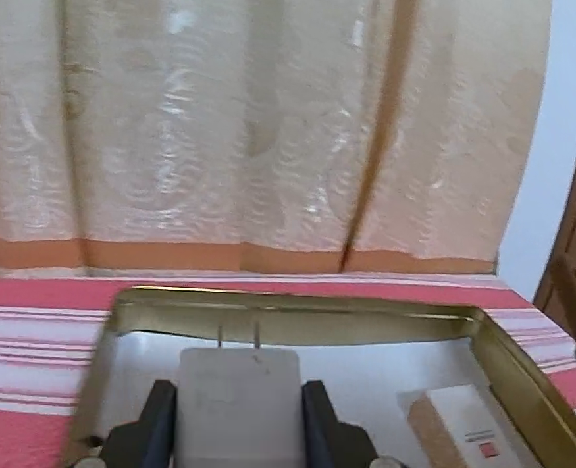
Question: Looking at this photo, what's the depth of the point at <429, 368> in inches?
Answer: 11.5 inches

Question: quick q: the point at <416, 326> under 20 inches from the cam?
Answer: yes

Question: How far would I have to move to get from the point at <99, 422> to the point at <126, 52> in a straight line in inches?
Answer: 11.1 inches

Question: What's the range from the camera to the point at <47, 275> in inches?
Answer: 13.2 inches

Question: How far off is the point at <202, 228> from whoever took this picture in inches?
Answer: 14.9 inches

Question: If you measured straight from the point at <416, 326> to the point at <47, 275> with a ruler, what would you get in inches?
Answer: 13.3 inches

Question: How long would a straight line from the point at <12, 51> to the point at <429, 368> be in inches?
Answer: 16.5 inches

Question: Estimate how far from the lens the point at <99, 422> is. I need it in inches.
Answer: 7.2 inches

